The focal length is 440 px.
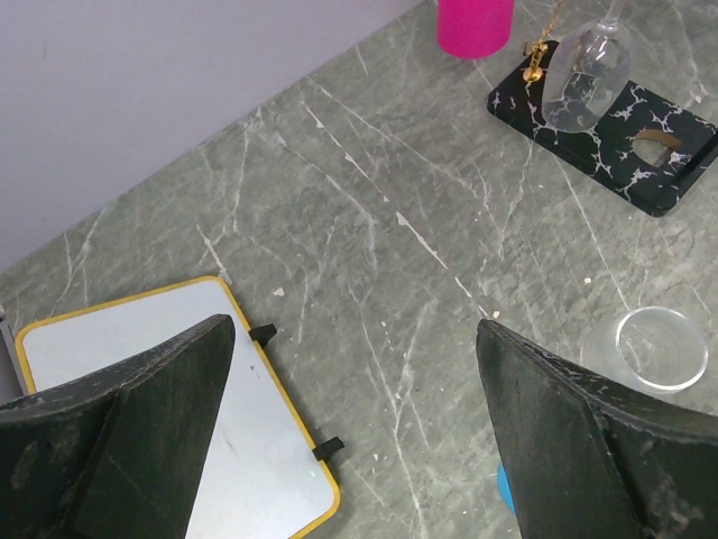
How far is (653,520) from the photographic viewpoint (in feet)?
0.20

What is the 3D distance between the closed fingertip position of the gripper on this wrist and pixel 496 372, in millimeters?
46

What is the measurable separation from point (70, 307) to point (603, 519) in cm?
65.5

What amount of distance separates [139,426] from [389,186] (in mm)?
515

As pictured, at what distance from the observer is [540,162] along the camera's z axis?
0.56m

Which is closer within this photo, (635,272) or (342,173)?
(635,272)

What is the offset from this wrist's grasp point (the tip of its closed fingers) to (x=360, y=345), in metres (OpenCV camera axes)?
(0.002, 0.065, 0.358)

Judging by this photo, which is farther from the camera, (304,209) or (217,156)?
(217,156)

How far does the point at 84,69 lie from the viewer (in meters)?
0.48

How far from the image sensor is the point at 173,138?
0.61m

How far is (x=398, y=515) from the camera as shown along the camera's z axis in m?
0.44

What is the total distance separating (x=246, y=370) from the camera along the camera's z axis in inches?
18.69

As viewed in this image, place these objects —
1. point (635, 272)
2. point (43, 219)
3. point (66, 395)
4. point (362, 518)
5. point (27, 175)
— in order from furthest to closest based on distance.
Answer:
point (43, 219) > point (27, 175) > point (635, 272) > point (362, 518) > point (66, 395)

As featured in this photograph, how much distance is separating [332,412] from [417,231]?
238 mm

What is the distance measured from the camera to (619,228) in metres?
0.52

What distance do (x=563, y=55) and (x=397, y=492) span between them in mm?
450

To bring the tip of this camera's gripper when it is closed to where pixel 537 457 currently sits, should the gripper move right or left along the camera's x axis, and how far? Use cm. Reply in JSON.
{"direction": "right", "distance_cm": 3.9}

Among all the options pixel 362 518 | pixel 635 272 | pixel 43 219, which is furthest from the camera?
pixel 43 219

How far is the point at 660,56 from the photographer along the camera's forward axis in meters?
0.59

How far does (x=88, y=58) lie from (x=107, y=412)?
1.745 feet

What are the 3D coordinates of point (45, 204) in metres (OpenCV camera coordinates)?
(-0.411, -0.089, 0.572)

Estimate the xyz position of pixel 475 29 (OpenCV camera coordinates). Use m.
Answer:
(0.120, -0.249, 0.446)

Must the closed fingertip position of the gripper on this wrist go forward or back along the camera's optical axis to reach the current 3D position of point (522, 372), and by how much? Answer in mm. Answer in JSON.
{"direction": "back", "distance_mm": 43}

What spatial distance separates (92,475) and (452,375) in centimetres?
44.2

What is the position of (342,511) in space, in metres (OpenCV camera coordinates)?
(-0.016, 0.246, 0.449)

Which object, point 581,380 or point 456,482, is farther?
point 456,482

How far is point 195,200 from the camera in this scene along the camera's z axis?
607mm
